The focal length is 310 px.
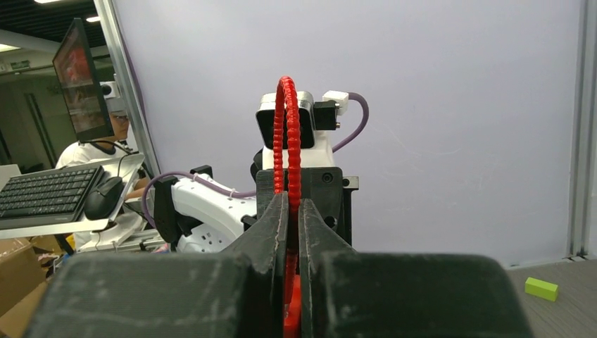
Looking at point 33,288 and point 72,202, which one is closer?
point 72,202

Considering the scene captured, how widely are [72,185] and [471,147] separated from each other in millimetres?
938

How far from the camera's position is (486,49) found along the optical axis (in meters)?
0.676

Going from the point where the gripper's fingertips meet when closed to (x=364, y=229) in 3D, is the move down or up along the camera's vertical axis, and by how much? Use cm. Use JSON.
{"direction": "down", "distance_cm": 13.8}

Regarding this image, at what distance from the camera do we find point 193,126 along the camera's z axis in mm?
721

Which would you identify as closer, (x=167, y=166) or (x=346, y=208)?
(x=346, y=208)

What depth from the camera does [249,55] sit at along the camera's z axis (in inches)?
26.79

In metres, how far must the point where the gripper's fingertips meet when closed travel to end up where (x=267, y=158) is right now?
0.107

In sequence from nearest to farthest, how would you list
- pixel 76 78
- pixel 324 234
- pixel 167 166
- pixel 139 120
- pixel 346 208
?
pixel 324 234, pixel 346 208, pixel 76 78, pixel 139 120, pixel 167 166

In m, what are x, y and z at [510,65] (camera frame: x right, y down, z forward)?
(0.477, -0.237, 0.684)

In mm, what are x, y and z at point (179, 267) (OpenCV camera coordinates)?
(-13, 11, 33)

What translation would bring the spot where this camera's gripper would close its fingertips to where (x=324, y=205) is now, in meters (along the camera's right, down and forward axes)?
(0.020, 0.007, 0.057)

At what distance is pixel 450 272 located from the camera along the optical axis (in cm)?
3.3

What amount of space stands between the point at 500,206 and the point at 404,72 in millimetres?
425

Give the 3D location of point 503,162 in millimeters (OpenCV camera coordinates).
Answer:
(498, -19, 741)

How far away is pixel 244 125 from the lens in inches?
28.33

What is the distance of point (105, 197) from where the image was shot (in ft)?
2.022

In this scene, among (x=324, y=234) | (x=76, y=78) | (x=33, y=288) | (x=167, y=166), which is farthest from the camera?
(x=33, y=288)

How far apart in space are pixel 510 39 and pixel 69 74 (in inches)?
38.07

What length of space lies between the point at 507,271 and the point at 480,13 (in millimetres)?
599

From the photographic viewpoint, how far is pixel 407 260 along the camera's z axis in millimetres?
34

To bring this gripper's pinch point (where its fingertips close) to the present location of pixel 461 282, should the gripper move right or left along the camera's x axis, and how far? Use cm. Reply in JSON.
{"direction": "right", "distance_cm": 2.0}

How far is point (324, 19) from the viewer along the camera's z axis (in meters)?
0.663

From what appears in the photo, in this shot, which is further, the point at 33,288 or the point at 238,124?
the point at 33,288

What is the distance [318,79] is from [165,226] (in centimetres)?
44.3

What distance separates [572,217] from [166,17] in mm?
1091

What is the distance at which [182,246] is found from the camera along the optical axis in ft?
1.674
